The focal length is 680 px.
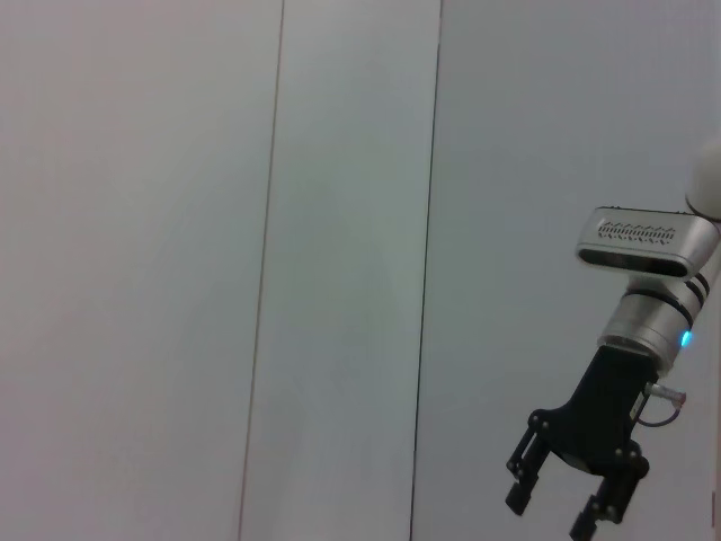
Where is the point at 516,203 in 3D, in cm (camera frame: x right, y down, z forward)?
(24.0, -10.4, 101.1)

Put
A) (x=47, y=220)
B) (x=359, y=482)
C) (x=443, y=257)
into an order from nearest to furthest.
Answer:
1. (x=47, y=220)
2. (x=359, y=482)
3. (x=443, y=257)

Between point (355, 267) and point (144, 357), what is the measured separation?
357 millimetres

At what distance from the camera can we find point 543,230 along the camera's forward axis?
99.0 cm

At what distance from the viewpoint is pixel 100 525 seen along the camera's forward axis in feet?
1.74

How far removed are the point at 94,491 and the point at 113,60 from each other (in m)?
0.33

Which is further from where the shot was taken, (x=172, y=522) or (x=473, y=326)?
(x=473, y=326)

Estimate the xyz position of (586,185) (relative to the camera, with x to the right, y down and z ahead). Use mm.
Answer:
(328, -125, 972)

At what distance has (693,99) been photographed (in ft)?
3.04

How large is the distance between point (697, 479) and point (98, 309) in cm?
75.2

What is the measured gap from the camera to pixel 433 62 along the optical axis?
3.523ft

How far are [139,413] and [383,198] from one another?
48.2 centimetres

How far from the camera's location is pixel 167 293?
0.59 metres

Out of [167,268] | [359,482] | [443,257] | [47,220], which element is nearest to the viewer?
[47,220]

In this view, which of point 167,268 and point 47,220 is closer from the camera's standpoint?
point 47,220

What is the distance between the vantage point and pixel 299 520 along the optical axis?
765 mm

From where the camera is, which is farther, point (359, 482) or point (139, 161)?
point (359, 482)

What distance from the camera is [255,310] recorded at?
2.284ft

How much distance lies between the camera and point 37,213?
1.595 feet

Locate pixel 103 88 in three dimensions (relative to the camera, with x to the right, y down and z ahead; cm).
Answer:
(-19.3, -14.3, 53.5)

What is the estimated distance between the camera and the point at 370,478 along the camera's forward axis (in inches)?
35.77

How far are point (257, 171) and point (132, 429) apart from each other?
282 mm

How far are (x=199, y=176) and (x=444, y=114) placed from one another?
548 mm
